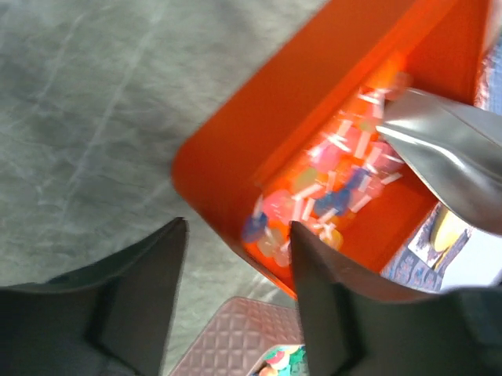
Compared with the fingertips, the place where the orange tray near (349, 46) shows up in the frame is higher.
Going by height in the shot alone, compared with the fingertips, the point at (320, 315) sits lower.
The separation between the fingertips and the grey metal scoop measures 0.159 m.
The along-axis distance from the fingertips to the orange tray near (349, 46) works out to 0.053 m.
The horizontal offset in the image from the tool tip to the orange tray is 0.049 m right.
